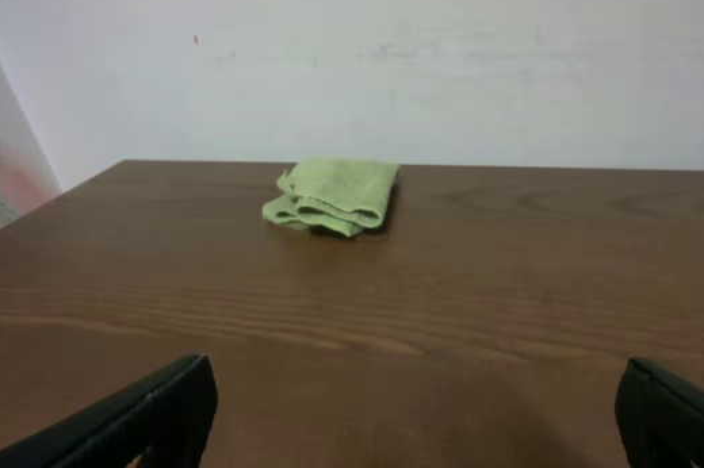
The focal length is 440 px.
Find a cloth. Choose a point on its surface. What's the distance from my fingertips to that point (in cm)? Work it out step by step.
Where the fingertips would meet: pixel (407, 381), depth ≈ 9.5 cm
Cloth: pixel (335, 188), depth ≈ 47.8 cm
Forward = object depth − fingertip depth = 47.8 − 9.5 = 38.3 cm
Right of the fingertips ≈ -8.3 cm
Down from the fingertips ≈ -7.4 cm
Straight-line distance = √(forward² + right² + down²) = √(38.3² + (-8.3)² + (-7.4)²) = 39.9 cm
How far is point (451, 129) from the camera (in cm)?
63.0
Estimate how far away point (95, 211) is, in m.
0.545
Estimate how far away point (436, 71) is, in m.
0.596
